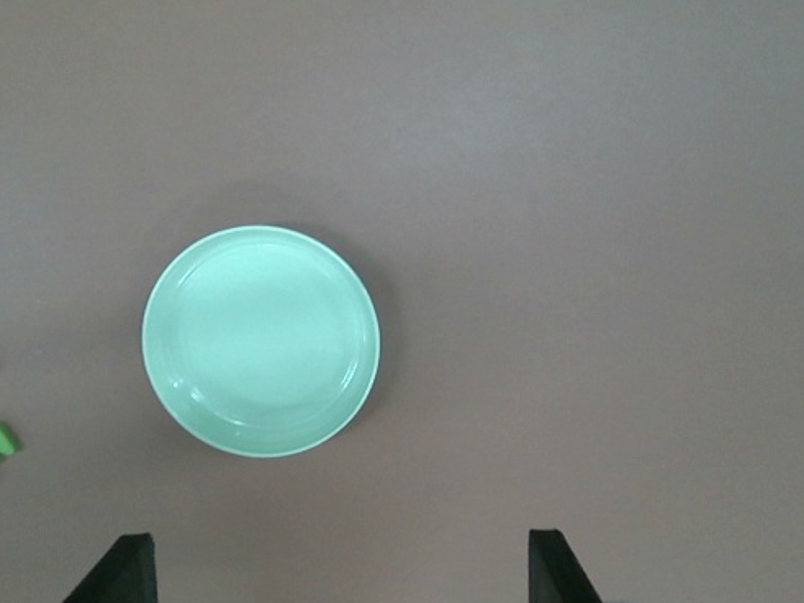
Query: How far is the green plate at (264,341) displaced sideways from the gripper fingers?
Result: 8.9 cm to the left to line up with the green plate at (264,341).
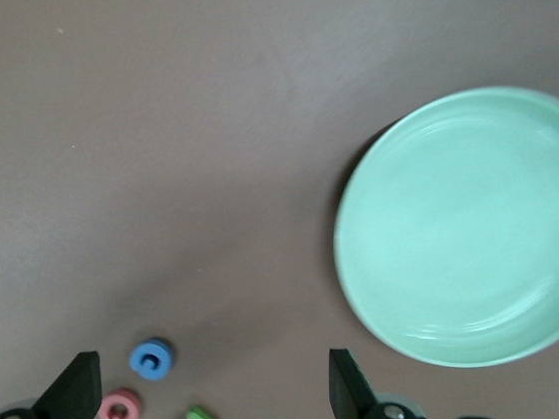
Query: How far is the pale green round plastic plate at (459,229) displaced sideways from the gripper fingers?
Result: 17.7 cm to the right to line up with the pale green round plastic plate at (459,229).
